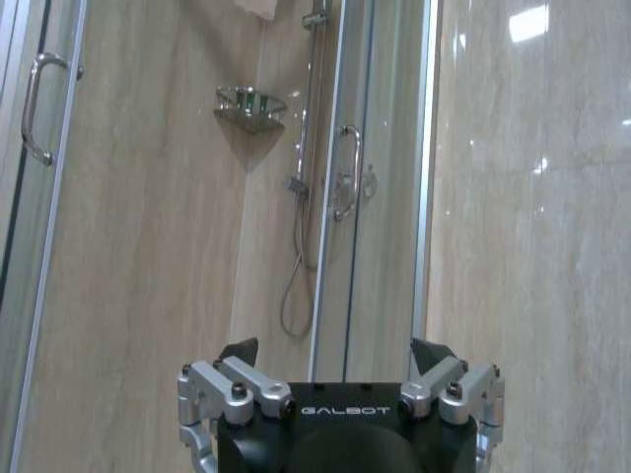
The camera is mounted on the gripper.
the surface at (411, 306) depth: 97.2 centimeters
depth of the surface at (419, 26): 100.9 centimeters
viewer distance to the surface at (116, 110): 107.9 centimeters
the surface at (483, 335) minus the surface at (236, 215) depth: -62.1 centimeters
